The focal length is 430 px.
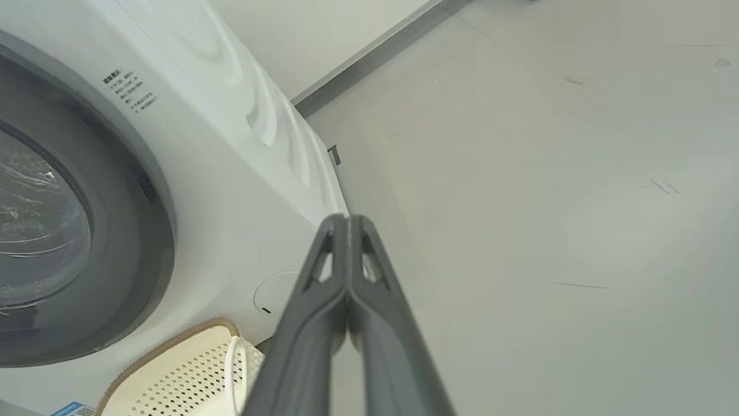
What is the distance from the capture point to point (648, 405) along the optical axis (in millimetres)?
404

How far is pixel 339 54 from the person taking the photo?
100.6cm

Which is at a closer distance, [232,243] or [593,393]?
[593,393]

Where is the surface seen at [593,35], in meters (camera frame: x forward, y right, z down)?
(0.746, 0.380, -0.295)

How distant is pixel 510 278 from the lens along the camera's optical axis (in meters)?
0.546

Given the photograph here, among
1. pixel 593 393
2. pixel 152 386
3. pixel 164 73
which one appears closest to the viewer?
pixel 164 73

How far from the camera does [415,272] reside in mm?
619

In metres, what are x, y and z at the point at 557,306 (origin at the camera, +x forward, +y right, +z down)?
(0.498, 0.206, 0.109)

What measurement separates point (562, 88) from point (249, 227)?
1.768 feet

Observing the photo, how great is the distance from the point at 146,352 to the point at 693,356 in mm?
637

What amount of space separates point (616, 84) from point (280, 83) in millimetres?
688

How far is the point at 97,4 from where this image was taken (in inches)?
12.69

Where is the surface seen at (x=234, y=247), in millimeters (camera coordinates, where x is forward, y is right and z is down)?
(512, -164, 49)

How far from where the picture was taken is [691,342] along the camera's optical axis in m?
0.418

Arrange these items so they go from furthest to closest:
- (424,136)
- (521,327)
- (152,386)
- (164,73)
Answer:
(424,136) → (152,386) → (521,327) → (164,73)

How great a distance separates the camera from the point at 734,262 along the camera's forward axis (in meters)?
0.441

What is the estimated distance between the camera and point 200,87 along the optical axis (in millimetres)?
426

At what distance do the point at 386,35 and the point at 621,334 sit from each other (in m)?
0.810

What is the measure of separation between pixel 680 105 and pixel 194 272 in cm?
65.7

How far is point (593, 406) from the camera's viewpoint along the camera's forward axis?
42.4cm

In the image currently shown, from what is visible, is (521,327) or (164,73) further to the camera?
(521,327)

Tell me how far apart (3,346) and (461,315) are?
0.560 meters
